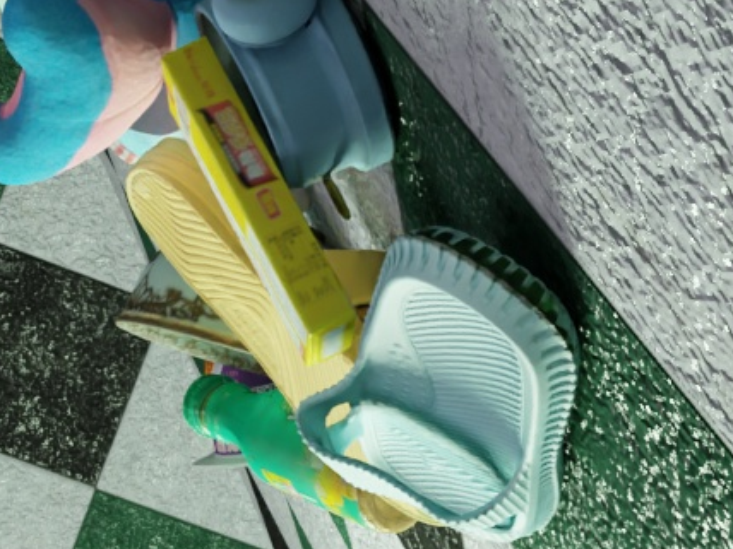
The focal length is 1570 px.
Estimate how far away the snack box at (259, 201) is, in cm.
74.2
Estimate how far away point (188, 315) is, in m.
0.972
